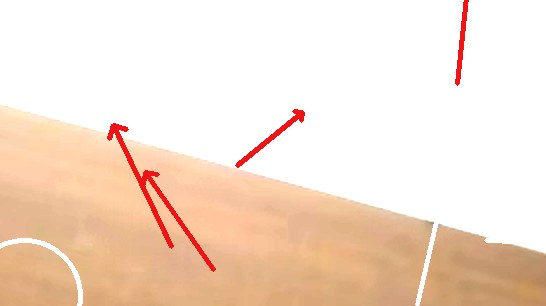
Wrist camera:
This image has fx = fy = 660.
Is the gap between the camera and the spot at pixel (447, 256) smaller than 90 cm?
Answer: Yep.
